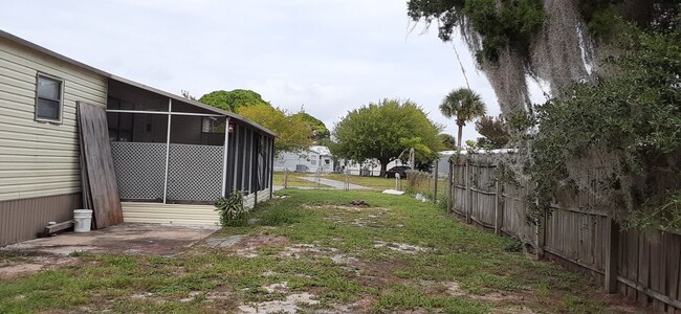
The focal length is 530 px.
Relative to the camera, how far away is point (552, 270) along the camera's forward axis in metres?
7.51

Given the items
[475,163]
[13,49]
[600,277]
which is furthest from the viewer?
[475,163]

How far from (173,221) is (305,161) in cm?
4576

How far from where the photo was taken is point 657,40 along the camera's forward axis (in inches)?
163

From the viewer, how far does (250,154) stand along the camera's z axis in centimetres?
1508

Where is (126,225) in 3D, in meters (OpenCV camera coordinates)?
(-4.49, 1.44, 11.15)

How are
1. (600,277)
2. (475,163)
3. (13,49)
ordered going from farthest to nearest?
(475,163) > (13,49) > (600,277)

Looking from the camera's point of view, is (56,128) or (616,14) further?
(56,128)

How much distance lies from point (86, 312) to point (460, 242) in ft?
23.0

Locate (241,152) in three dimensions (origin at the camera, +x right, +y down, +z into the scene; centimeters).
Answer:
(-253, -12, 1357)

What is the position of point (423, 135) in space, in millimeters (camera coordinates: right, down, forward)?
(7168, -1848, 45750)

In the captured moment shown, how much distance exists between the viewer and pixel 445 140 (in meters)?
54.5

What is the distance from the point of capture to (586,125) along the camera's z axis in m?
4.45

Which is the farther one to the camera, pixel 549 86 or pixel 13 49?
pixel 13 49

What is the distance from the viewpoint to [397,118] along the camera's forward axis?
45.2 metres

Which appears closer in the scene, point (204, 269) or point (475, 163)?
point (204, 269)

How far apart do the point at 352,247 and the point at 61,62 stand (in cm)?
632

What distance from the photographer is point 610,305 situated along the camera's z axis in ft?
18.9

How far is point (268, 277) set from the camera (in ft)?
21.3

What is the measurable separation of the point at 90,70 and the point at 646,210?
10046 millimetres

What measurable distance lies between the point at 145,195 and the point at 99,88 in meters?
2.48

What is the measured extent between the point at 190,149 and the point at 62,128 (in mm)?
2645

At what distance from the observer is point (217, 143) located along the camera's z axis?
12578 millimetres
